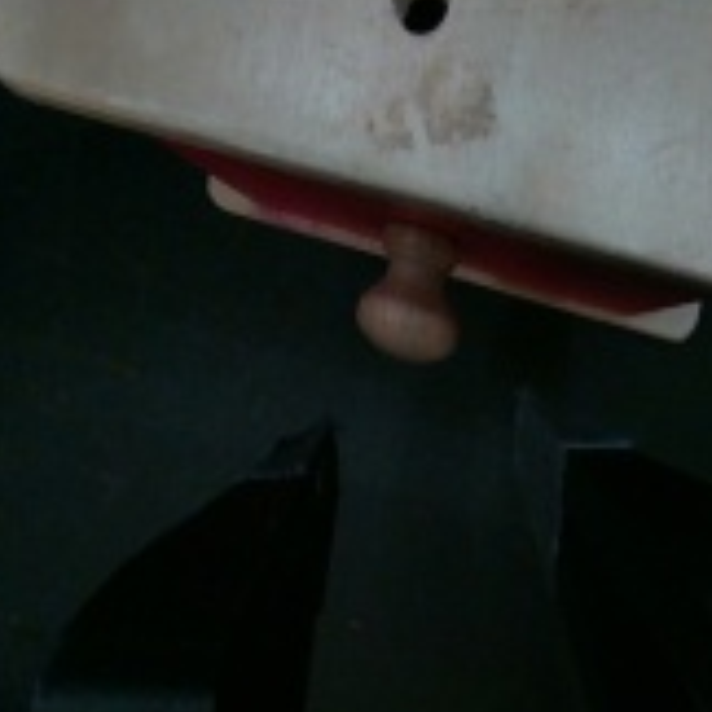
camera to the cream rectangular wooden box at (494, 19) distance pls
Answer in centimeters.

Around 10.1 cm.

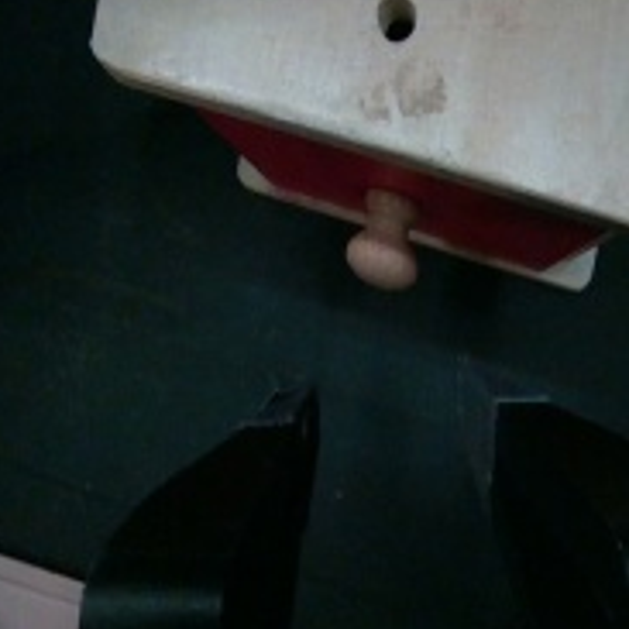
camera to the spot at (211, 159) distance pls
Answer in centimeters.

Around 24.5 cm.

